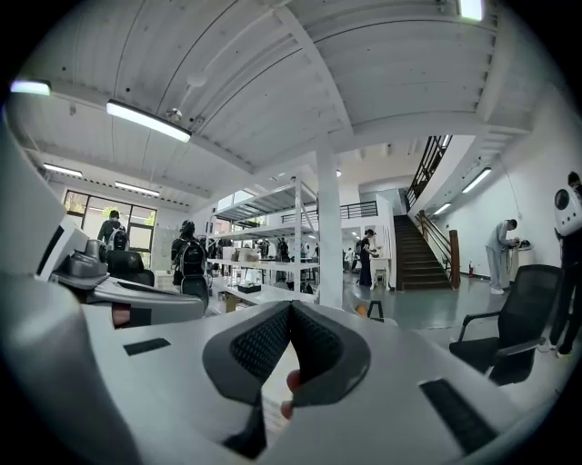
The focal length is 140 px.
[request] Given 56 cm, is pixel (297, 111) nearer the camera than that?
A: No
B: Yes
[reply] A
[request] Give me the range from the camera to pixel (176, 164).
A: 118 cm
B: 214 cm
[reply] B
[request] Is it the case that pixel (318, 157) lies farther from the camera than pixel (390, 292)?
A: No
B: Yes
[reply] A
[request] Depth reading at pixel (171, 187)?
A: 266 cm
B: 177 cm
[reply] A
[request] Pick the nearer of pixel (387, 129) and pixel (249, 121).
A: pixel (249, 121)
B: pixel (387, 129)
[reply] B
